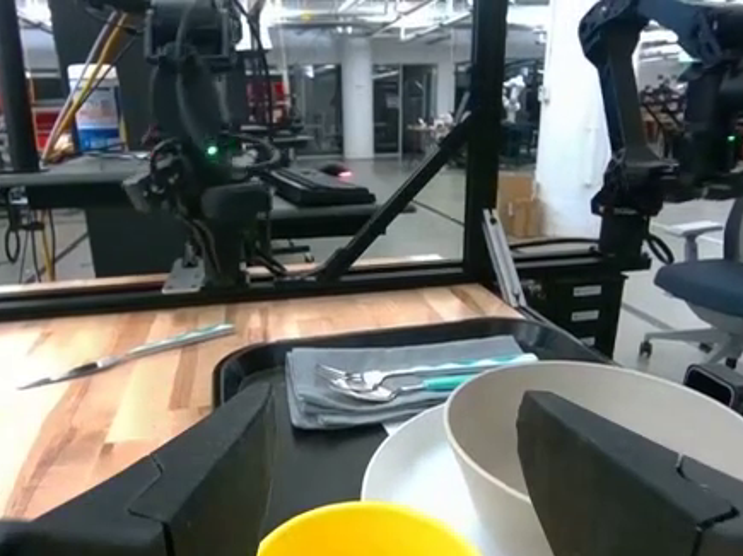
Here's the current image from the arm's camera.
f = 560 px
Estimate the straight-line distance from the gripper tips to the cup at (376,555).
Looks like 15.8 centimetres.
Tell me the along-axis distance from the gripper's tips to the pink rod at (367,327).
I can't answer that: there isn't a pink rod in the photo.
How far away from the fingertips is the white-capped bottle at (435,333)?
I don't see any white-capped bottle in this image.
